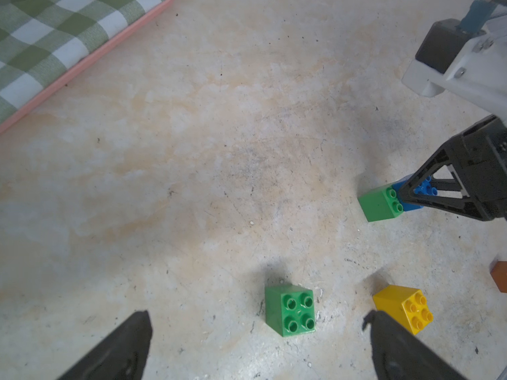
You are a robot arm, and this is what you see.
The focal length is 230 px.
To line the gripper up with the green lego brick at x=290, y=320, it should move 3.1 cm right and 8.4 cm down.
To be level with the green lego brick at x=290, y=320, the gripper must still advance 5.7 cm.
